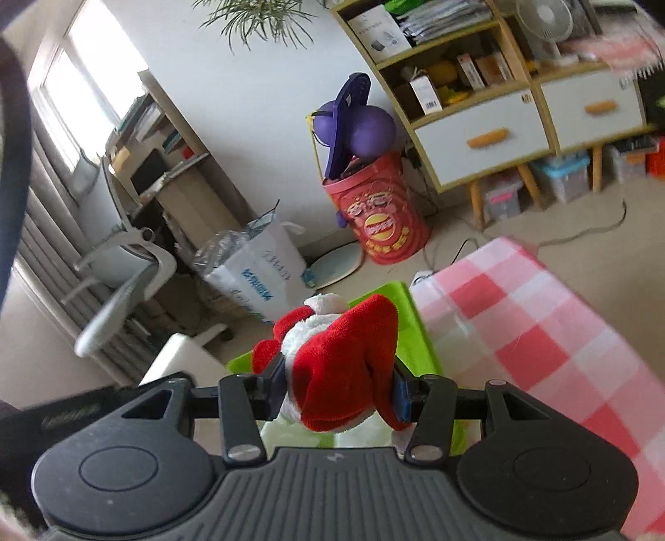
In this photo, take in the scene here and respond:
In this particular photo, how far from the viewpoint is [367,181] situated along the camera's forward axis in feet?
2.98

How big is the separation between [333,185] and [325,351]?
902 mm

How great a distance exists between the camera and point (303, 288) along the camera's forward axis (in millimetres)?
1190

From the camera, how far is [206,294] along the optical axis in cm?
139.4

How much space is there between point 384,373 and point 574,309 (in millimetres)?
250

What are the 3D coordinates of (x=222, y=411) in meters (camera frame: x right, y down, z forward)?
(-0.029, 0.032, 0.072)

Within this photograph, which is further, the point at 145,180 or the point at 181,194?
the point at 145,180

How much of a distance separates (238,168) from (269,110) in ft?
1.01

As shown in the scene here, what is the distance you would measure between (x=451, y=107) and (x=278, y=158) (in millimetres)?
723

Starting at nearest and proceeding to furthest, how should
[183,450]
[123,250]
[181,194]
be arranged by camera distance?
[183,450] < [123,250] < [181,194]

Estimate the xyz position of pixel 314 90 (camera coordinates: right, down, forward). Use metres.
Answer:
(-0.072, -0.702, 0.936)

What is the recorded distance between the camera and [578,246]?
633mm

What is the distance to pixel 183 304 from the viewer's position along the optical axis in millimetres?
1679

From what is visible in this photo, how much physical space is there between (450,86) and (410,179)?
37.3cm

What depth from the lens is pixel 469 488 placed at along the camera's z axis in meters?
0.04

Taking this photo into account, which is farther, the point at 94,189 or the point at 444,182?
the point at 94,189

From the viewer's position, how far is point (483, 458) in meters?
0.05

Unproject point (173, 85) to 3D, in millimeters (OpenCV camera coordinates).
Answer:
(-693, -872, 987)

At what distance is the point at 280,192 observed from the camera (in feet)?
4.16

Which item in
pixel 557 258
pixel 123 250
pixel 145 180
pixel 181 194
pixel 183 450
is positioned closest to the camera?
pixel 183 450

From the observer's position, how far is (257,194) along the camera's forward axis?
1.30m

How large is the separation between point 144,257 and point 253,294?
46.6cm
